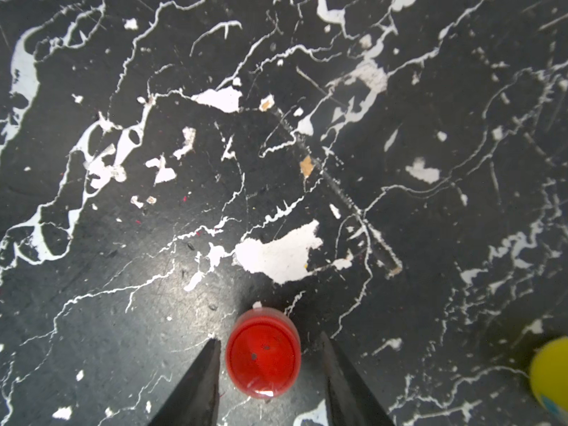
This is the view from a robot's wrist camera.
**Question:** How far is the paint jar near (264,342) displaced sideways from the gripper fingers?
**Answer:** 0.4 cm left, roughly.

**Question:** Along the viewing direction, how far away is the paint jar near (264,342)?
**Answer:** It's roughly 9.7 cm from the lens.

